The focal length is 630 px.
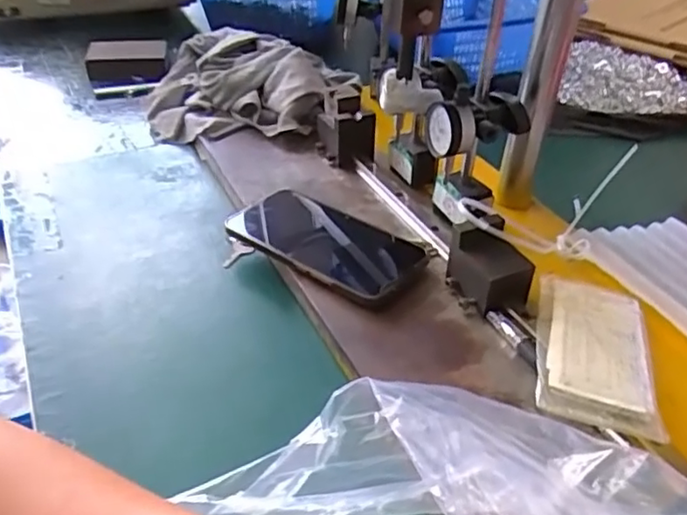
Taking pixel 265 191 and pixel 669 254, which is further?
pixel 265 191

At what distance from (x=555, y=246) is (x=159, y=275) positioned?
0.32 metres

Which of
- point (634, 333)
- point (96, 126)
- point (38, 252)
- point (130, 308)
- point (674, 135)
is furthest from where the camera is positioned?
point (96, 126)

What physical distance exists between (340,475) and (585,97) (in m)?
0.65

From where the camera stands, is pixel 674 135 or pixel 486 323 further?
pixel 674 135

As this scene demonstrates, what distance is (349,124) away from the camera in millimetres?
614

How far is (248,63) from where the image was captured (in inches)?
28.34

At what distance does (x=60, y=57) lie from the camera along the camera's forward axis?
948mm

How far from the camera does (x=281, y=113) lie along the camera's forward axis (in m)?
0.67

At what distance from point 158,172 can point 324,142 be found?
0.581 feet

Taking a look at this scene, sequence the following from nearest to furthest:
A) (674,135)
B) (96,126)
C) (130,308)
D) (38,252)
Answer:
(130,308)
(38,252)
(674,135)
(96,126)

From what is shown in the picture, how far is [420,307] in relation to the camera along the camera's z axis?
45.6 centimetres

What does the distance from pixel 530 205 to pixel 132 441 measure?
385 millimetres

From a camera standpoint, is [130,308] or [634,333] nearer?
[634,333]

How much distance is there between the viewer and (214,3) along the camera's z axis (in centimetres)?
96.1

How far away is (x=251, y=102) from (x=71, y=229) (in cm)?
23.0

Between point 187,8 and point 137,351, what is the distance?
76.2 cm

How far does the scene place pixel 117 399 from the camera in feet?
1.37

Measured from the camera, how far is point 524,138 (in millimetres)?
531

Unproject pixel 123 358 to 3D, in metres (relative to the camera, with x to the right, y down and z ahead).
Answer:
(-0.152, 0.070, 0.446)

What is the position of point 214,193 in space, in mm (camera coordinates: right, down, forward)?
(-126, -62, 635)

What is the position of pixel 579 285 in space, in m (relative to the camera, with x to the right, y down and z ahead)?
(0.177, 0.021, 0.463)

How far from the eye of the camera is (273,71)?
70.2 cm
